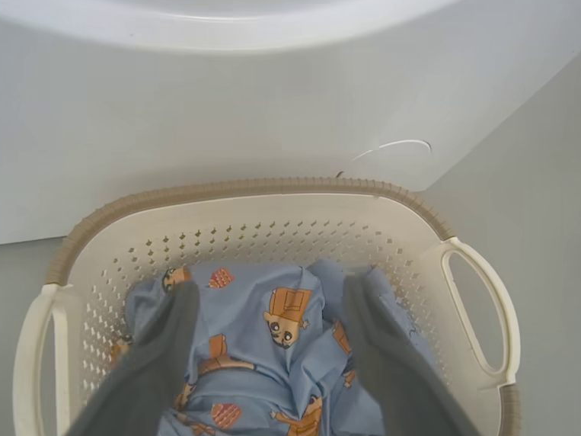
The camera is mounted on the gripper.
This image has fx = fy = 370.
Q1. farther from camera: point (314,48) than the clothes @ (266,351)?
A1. no

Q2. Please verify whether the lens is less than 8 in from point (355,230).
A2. no

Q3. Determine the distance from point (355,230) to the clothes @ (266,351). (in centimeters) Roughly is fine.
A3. ~12 cm

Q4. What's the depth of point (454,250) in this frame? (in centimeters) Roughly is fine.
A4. ~28 cm

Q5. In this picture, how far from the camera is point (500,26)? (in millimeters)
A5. ~228 mm

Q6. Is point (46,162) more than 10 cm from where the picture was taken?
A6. yes

